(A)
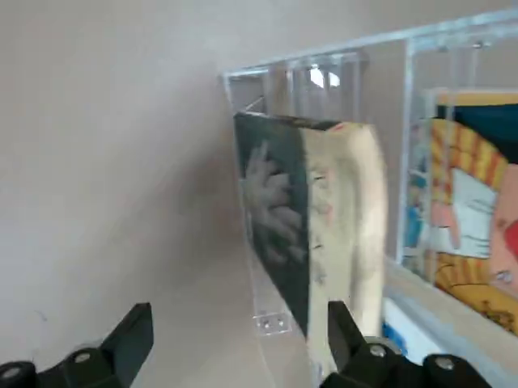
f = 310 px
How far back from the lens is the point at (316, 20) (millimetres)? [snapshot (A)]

It's roughly 313 mm from the lens.

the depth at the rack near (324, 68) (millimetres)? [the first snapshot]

The depth is 328 mm.

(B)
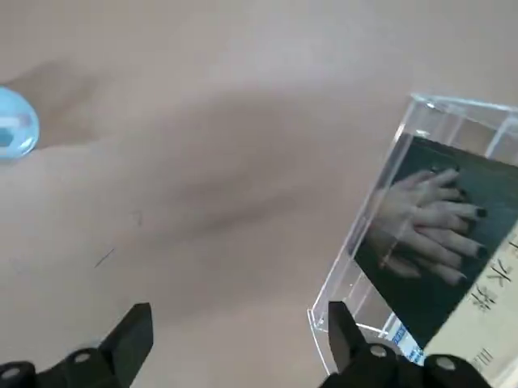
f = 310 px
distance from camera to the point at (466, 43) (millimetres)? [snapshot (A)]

About 156 mm.

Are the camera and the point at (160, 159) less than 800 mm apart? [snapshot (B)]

Yes

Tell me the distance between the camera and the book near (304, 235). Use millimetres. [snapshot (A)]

I'd estimate 214 mm.

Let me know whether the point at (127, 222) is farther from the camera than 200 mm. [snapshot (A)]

Yes

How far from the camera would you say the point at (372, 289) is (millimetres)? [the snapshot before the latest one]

157 mm.

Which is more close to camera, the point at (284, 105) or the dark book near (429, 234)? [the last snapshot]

Should be the dark book near (429, 234).

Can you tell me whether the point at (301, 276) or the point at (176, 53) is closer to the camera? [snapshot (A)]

The point at (301, 276) is closer to the camera.

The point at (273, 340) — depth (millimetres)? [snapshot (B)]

The point at (273, 340) sits about 463 mm away.

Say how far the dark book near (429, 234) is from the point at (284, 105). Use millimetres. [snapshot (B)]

Close to 202 mm.

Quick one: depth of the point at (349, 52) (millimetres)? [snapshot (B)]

It's about 337 mm away.

